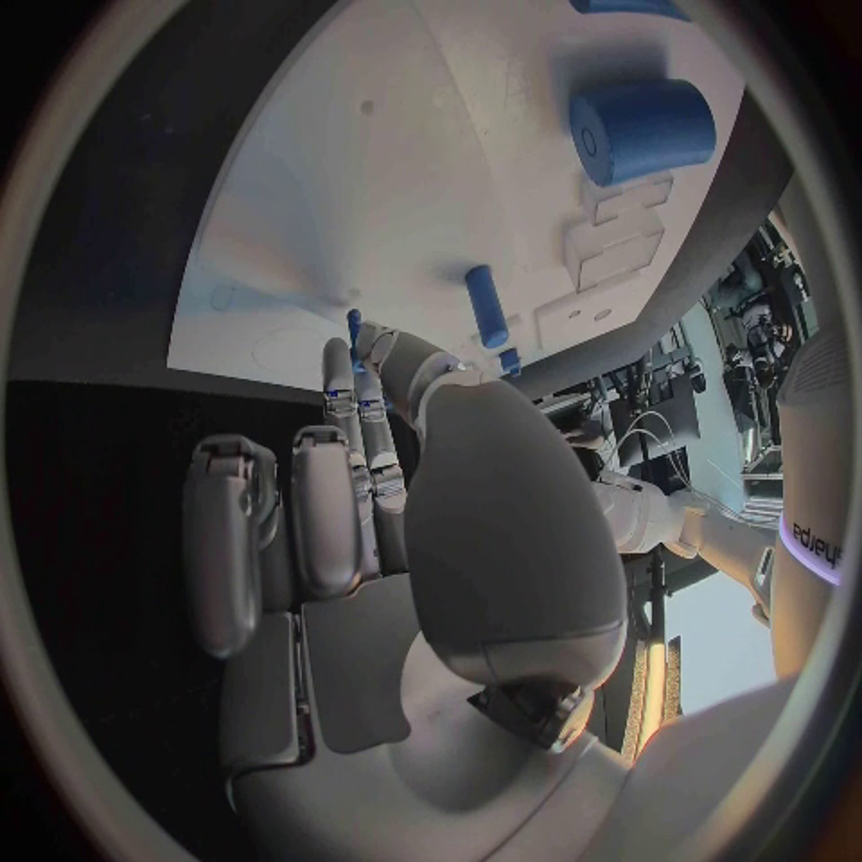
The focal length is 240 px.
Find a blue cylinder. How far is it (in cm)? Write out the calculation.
Location: (483, 295)
Opposite edges: (476, 266), (497, 346)
Size in pixels = √((497 − 476)² + (346 − 266)²) = 83 px
True size ≈ 4.3 cm
Depth = focal length × true size ÷ size in pixels = 240 × 4.3 ÷ 83 = 12.4 cm
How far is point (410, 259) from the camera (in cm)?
12.4
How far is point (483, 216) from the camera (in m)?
0.106
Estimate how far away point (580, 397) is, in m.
1.565
